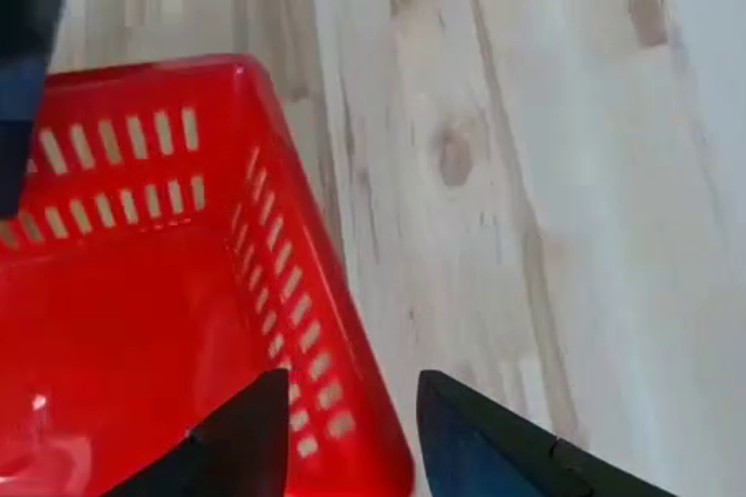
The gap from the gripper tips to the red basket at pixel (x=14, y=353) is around 185 millimetres.
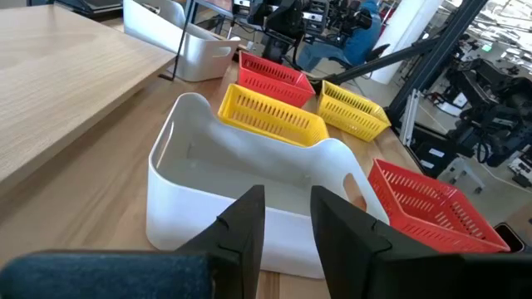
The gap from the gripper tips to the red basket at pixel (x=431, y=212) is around 393 millimetres.
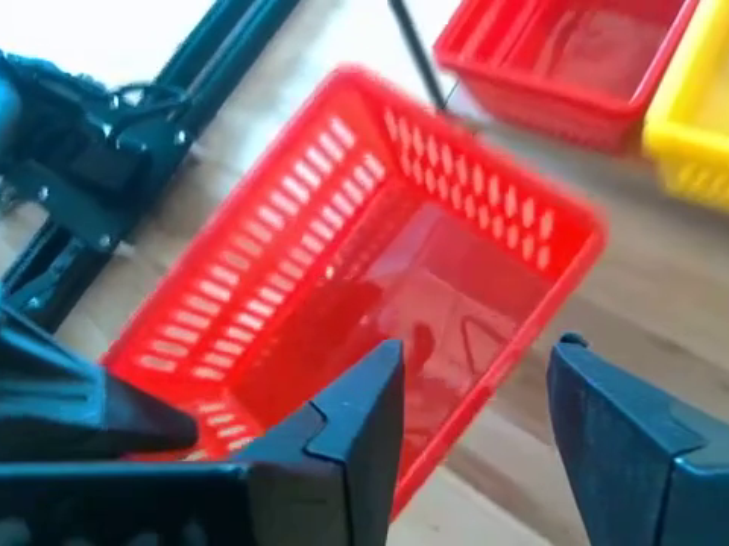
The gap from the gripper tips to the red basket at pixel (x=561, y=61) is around 311 millimetres.
